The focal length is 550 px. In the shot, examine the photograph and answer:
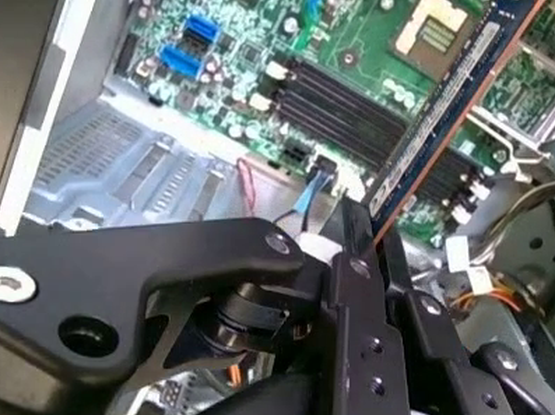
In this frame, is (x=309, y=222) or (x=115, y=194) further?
(x=309, y=222)

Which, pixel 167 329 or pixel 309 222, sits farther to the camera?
pixel 309 222

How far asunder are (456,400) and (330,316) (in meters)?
0.03

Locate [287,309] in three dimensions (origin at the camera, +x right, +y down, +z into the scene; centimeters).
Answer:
(0.2, 1.9, 10.4)

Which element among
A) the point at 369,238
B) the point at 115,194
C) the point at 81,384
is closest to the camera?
the point at 81,384

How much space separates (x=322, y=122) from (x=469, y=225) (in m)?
0.13

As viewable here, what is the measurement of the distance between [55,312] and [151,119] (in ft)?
1.02

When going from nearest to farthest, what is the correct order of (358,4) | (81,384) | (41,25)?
1. (81,384)
2. (41,25)
3. (358,4)

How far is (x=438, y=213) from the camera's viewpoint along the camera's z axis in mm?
375

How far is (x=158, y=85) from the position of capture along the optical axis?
0.35 m

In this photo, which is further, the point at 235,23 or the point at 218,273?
the point at 235,23

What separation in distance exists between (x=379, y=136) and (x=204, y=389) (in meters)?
0.21

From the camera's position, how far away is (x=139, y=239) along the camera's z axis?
3.59 inches

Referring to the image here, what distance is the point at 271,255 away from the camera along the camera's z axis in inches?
4.14

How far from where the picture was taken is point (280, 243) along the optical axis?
11.1 cm

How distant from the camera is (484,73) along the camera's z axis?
5.00 inches

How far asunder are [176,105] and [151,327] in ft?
0.92

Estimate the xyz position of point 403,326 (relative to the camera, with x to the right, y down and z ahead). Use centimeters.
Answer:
(2.7, 2.5, 11.4)

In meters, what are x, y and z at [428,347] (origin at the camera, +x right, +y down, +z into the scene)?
(0.029, 0.027, 0.102)

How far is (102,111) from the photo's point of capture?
1.152 feet

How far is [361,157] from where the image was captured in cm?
35.8

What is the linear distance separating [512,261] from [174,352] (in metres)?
0.36

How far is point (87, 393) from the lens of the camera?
0.213 ft
